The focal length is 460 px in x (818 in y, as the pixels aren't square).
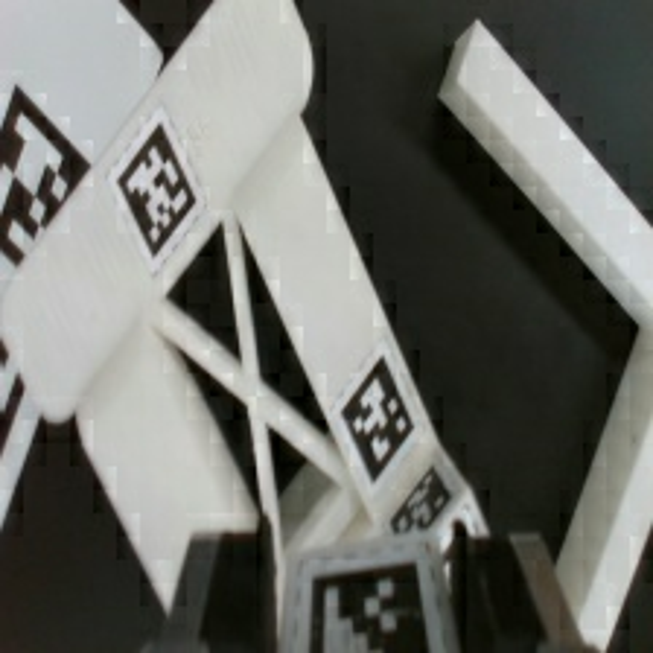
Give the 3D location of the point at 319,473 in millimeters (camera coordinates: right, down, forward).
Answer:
(-6, 40, 213)

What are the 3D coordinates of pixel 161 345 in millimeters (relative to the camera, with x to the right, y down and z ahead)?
(-63, 5, 172)

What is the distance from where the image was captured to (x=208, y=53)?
0.559ft

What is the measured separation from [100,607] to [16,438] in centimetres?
7.0

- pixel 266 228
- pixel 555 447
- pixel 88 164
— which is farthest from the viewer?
pixel 555 447

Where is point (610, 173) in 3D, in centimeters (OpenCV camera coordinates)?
(16.7, -5.0, 27.6)

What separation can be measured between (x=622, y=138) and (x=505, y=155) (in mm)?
81

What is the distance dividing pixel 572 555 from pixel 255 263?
0.212 meters

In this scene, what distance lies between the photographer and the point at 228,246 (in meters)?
0.174

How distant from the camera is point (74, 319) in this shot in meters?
0.170

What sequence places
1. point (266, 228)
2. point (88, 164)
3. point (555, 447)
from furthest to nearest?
point (555, 447)
point (88, 164)
point (266, 228)

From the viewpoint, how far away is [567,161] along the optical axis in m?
0.241

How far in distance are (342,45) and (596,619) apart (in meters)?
0.231

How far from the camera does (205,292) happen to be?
10.21 inches

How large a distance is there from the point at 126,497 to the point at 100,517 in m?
0.115

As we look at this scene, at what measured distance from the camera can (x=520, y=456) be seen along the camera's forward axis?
0.281 meters

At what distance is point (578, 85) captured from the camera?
0.271 metres

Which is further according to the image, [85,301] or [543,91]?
[543,91]

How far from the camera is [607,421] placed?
0.933 ft

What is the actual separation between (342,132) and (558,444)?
0.555 feet

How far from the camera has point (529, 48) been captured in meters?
0.267

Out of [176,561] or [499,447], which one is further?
[499,447]

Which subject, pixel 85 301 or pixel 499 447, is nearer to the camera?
pixel 85 301
